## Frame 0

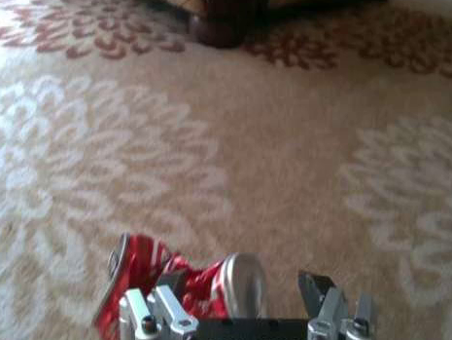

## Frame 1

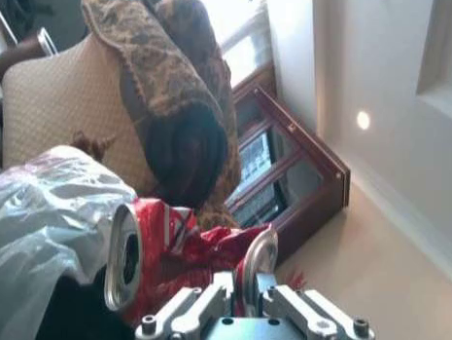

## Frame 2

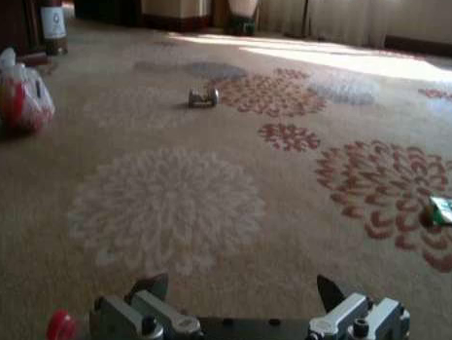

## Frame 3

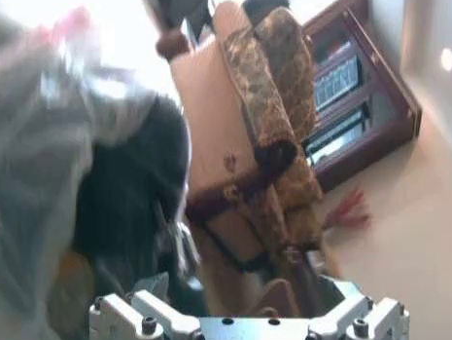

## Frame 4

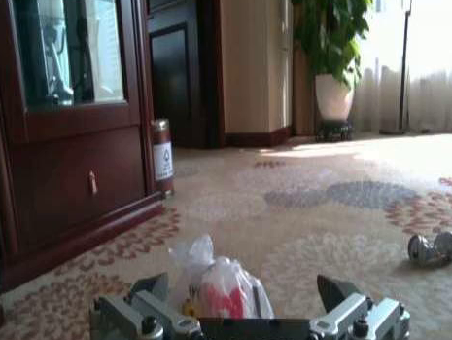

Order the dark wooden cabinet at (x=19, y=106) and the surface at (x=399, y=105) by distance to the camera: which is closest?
the dark wooden cabinet at (x=19, y=106)
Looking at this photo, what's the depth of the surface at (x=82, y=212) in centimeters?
100.1 centimetres
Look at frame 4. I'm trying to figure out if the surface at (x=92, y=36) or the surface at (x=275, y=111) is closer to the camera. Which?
the surface at (x=92, y=36)
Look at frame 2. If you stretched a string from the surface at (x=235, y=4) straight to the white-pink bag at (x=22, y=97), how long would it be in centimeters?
228.6 centimetres
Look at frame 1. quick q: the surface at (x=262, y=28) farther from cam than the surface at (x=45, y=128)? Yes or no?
yes
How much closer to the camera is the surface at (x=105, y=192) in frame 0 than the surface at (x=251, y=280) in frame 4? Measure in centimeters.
17.1 centimetres
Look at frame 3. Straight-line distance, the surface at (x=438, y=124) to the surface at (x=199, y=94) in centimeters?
298.2 centimetres
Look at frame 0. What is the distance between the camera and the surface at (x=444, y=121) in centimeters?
50.0 centimetres
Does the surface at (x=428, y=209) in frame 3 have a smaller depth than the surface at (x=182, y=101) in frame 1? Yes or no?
no
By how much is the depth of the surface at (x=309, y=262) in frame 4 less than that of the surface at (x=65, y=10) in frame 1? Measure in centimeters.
126.1 centimetres
